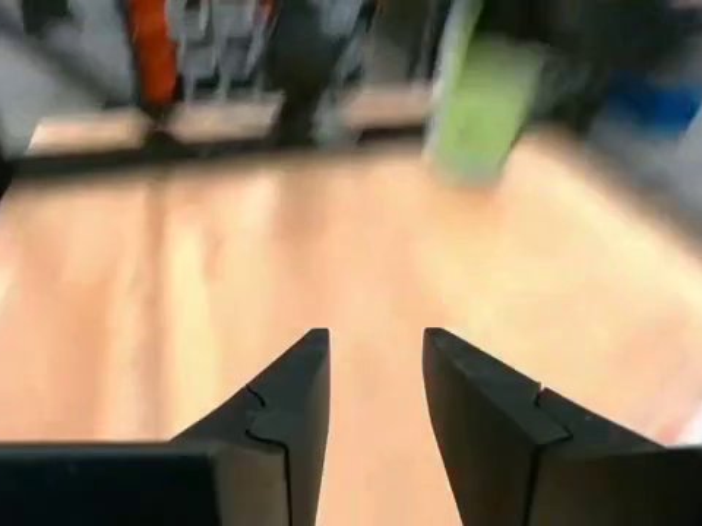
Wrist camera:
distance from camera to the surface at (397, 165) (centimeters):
68
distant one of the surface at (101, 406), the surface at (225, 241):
surface at (225, 241)
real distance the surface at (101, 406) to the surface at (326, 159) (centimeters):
45
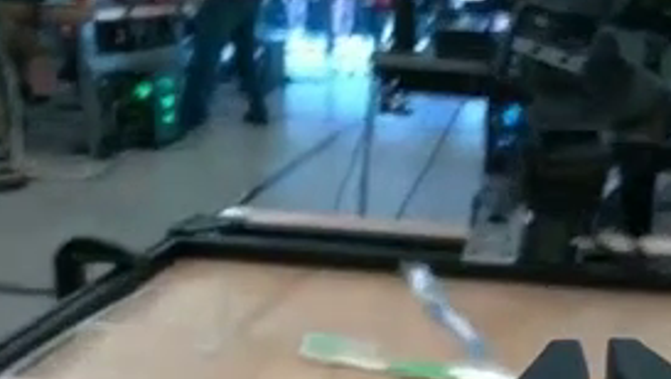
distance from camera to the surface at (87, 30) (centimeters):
464
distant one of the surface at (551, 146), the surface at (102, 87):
surface at (102, 87)
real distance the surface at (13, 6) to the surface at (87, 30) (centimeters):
35
